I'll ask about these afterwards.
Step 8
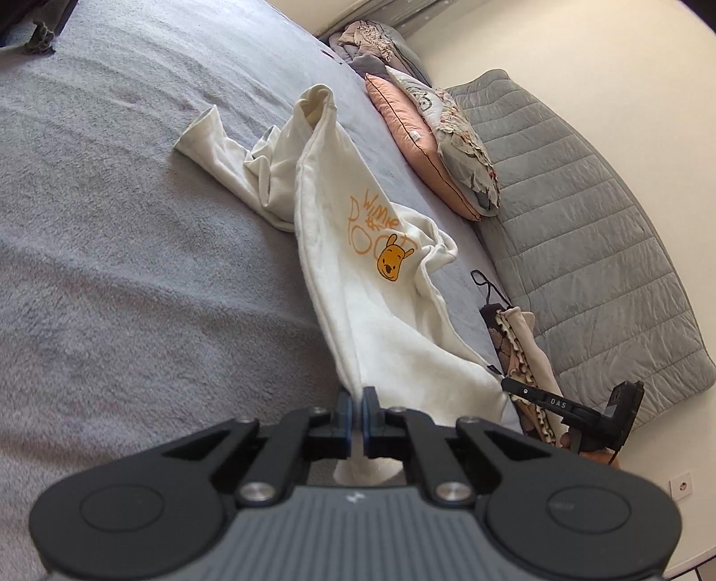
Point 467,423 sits 9.2 centimeters from the camera.
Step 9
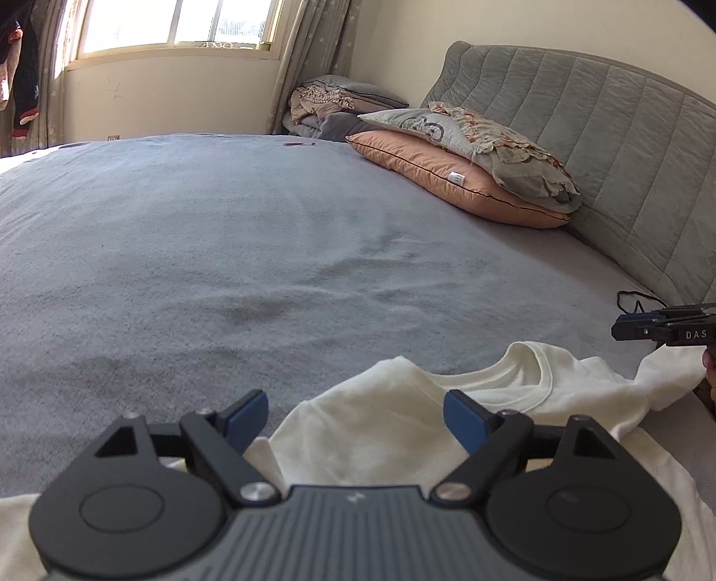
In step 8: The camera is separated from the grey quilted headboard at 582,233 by 91.8 centimeters.
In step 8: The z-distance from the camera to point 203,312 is 19.8 centimeters.
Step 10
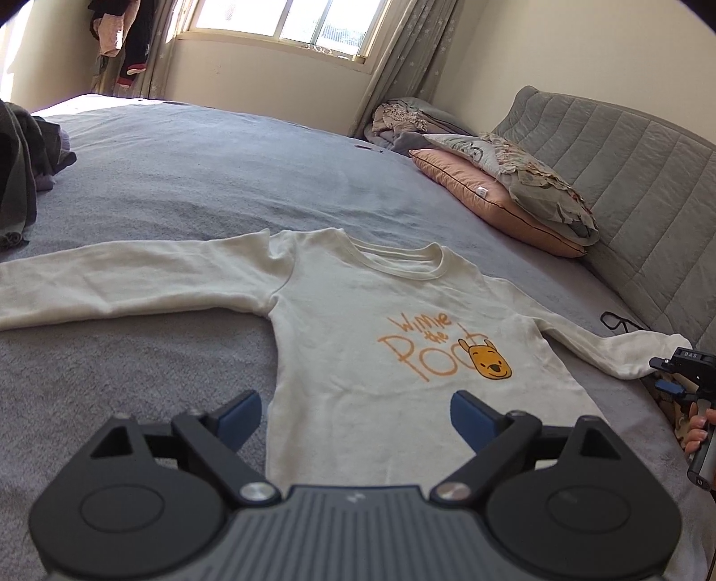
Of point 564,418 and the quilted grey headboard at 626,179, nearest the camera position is point 564,418.
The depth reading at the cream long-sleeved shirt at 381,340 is 28.1 centimeters.
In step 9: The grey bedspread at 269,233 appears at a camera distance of 41.9 centimeters.
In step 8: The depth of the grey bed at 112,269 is 15.8 centimeters.
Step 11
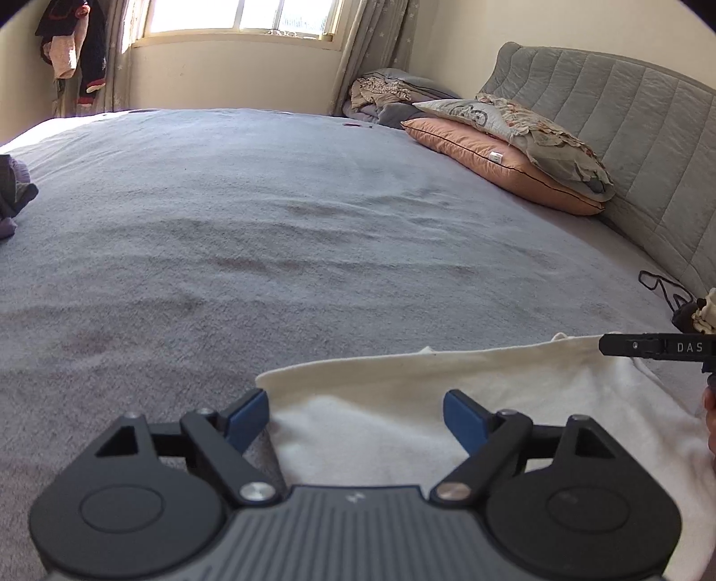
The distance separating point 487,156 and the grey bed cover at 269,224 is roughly 65.8 centimeters.
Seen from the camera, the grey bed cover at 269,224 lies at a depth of 30.4 centimeters.
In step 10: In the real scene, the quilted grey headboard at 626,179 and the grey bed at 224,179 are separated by 113.6 centimeters, point to point.
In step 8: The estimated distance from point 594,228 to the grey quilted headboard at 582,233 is 5.3 centimeters.
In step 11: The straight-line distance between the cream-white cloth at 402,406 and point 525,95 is 147.1 centimeters.
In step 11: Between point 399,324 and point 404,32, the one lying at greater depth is point 404,32.
